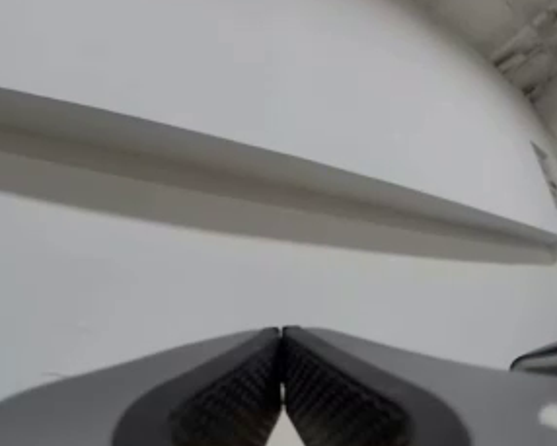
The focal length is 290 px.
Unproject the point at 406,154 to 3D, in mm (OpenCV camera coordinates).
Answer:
(405, -209, 870)

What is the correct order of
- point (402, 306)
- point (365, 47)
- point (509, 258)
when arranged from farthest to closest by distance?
point (509, 258)
point (365, 47)
point (402, 306)

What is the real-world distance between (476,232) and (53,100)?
5.239 ft

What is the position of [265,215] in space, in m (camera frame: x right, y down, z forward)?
(-0.033, -0.020, 0.773)

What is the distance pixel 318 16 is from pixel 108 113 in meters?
0.859

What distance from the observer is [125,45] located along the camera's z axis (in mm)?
541

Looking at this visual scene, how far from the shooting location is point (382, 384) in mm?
72

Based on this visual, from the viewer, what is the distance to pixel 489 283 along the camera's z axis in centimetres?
117.9

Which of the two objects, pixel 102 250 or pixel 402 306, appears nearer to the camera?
pixel 102 250

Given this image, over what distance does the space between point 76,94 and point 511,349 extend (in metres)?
1.831

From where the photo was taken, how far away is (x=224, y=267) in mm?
684

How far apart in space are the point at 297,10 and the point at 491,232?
1354 millimetres

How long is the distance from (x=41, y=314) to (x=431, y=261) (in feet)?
3.820

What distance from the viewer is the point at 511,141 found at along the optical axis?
1491 millimetres

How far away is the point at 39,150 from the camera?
54.9 centimetres

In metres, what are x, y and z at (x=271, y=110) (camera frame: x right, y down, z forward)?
(-0.015, -0.272, 0.669)

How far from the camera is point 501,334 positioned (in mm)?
1126

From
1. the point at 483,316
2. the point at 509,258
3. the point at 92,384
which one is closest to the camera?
the point at 92,384

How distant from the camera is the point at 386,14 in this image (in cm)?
125.3

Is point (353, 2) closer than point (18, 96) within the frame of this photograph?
No

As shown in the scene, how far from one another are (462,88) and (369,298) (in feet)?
4.305

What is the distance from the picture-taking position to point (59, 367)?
18.52 inches

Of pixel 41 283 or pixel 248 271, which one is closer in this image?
pixel 41 283
